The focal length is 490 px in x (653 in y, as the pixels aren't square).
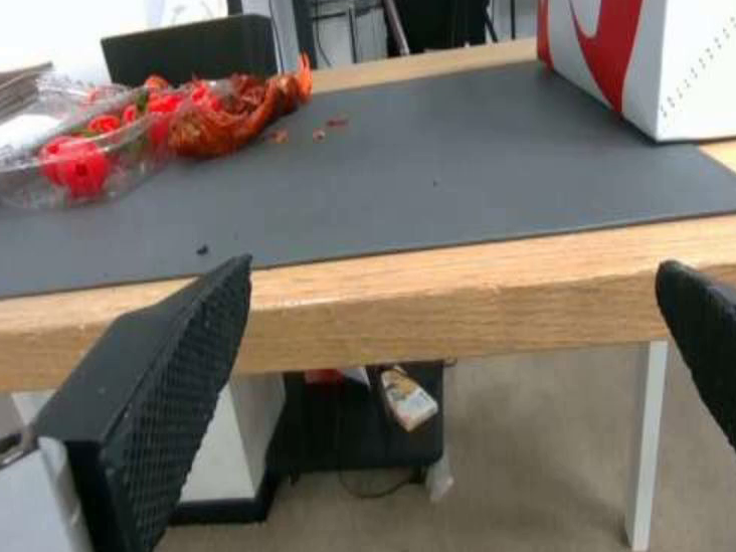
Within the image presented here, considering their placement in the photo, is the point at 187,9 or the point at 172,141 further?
the point at 187,9

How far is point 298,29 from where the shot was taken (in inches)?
53.07

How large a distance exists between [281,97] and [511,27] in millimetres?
2315

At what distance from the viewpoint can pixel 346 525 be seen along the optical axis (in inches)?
45.98

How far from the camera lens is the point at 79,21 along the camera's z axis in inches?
32.59

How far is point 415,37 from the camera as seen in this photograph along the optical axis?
2.623 metres

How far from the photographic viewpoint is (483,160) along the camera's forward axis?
0.820ft

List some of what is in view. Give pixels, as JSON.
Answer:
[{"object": "clear plastic tray", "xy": [58, 152]}]

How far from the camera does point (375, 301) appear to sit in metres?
0.153

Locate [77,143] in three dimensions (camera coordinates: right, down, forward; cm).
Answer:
(-17.4, -6.1, 30.5)

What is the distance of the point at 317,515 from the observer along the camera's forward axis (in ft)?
3.968

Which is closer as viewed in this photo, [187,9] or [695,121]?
[695,121]

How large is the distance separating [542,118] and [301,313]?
0.211 metres

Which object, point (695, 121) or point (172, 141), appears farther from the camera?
point (172, 141)

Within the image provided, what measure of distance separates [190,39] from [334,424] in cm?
83.6

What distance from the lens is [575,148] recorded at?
238 millimetres

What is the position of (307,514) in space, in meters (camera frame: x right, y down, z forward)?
(-0.143, 0.434, 1.216)

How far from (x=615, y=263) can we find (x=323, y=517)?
1.160 meters
